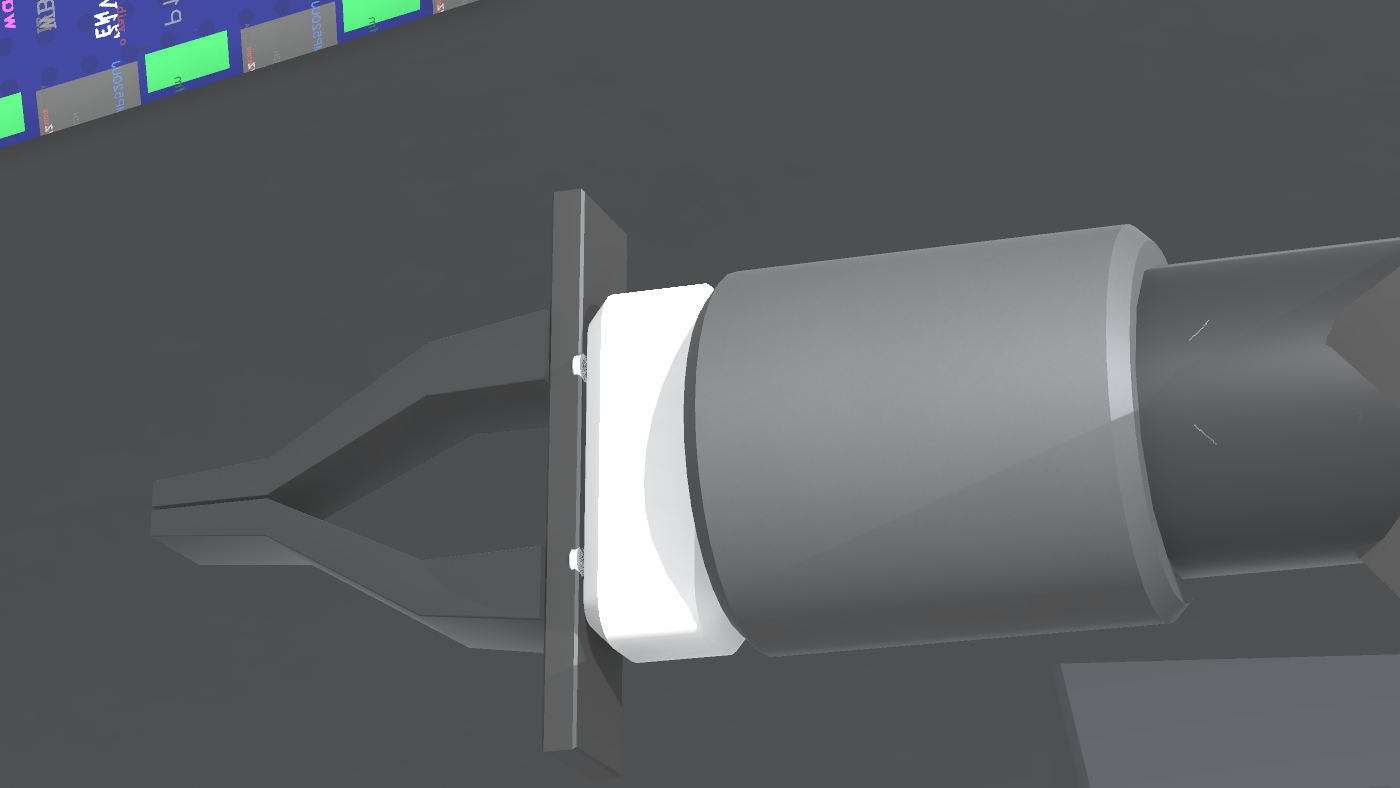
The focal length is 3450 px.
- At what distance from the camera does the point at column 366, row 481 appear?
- 0.60 m.
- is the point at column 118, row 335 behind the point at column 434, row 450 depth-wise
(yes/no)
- Yes.
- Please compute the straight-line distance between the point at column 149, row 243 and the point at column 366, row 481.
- 2.01 m.
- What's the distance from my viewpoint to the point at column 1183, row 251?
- 2.58 m.
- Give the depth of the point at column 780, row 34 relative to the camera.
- 2.90 m.
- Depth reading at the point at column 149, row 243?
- 2.58 m.
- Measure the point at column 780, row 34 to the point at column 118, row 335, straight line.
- 0.70 m.
